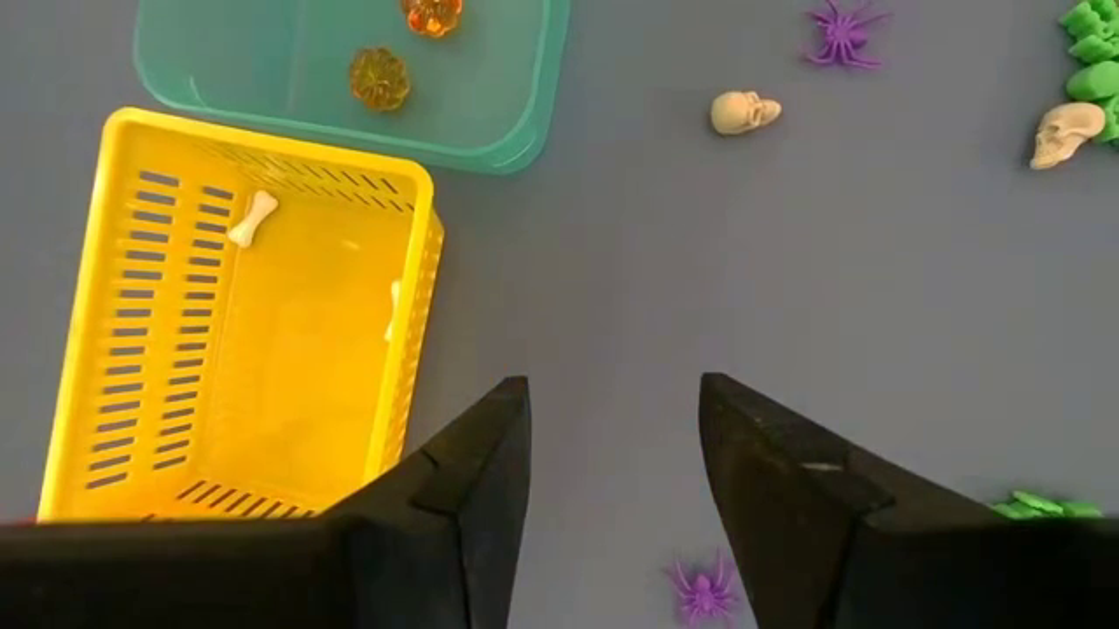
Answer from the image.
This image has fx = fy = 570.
Q: If the cream skull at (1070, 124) must end up exactly halfway across the photo, which way does it travel, left or right?
A) right
B) left
A: B) left
Q: Between the cream skull and the image centre, which has the smaller pixel x-coordinate, the object or the centre?
A) the centre
B) the object
A: A) the centre
Q: Would turning the camera to the right make the yellow basket at (238, 369) drift toward the edge of the frame?
A) no
B) yes
A: B) yes
